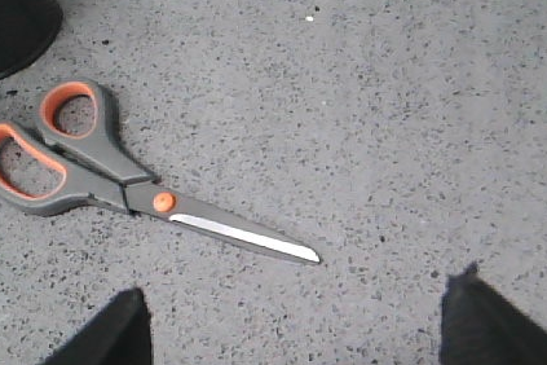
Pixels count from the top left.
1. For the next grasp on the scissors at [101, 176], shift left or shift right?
Left.
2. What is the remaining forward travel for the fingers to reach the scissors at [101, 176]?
19.3 cm.
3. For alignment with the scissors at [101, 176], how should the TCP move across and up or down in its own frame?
Left 9.6 cm, then down 4.8 cm.
